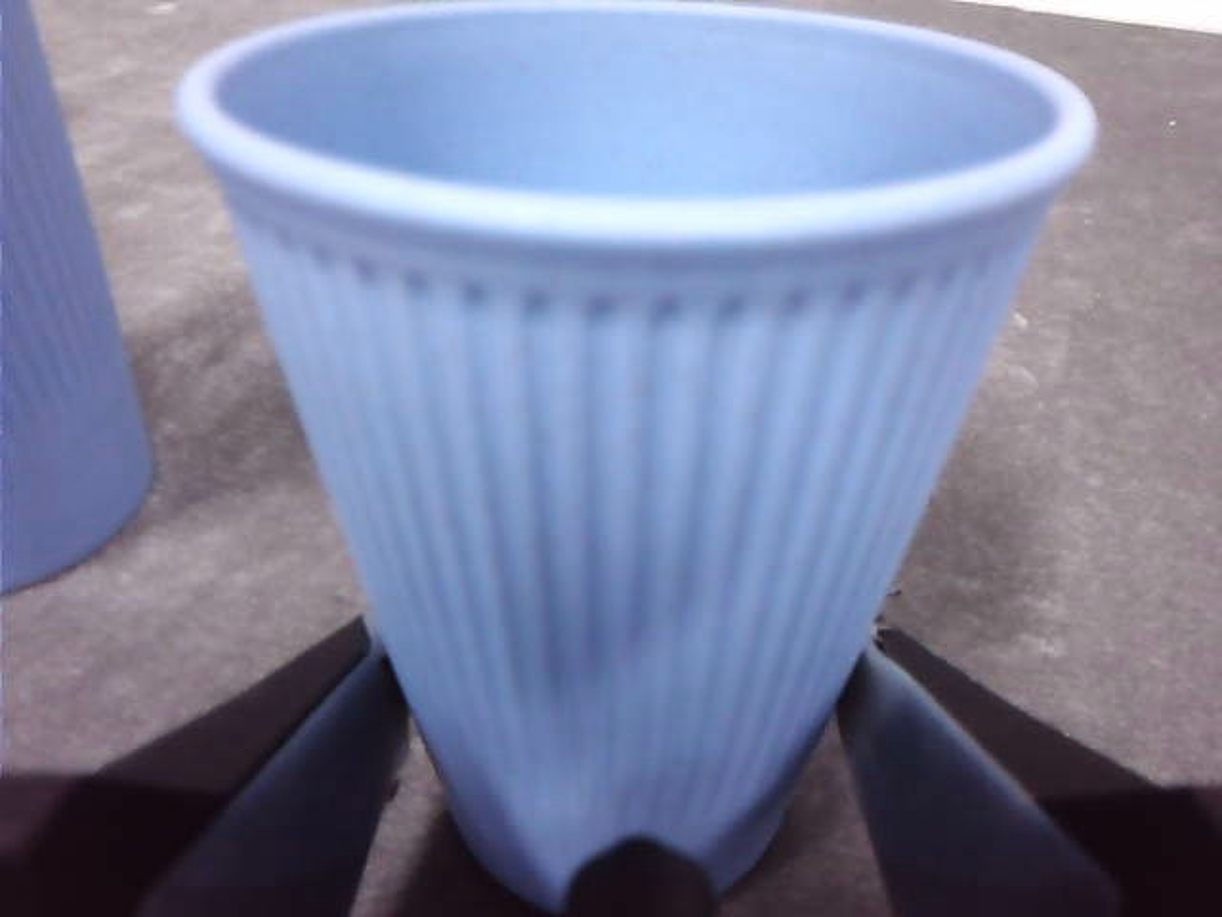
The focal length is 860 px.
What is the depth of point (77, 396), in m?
0.158
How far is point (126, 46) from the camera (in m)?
0.405
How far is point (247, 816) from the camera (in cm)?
8.0
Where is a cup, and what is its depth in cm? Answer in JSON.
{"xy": [631, 440], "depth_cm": 6.0}
